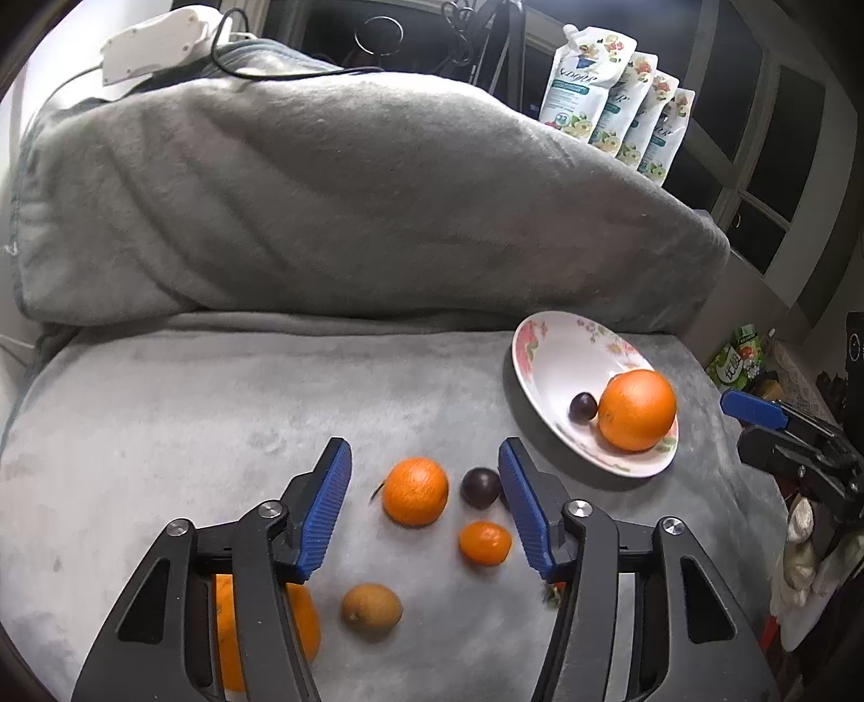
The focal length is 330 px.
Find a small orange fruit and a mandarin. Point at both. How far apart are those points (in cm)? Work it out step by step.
Small orange fruit: pixel (484, 543), depth ≈ 15.3 cm
Mandarin: pixel (416, 492), depth ≈ 15.4 cm
Difference in the image plane ≈ 4.8 cm
Depth difference = 15.4 - 15.3 = 0.1 cm
Total distance = √(difference in the image plane² + depth difference²) = √(4.8² + 0.1²) = 4.8 cm
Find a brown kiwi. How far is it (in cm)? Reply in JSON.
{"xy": [372, 606], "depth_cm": 11.6}
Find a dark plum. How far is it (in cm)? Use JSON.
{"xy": [584, 405], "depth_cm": 24.0}
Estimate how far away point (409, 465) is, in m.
0.164
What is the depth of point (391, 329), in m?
0.281
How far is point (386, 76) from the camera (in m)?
0.160
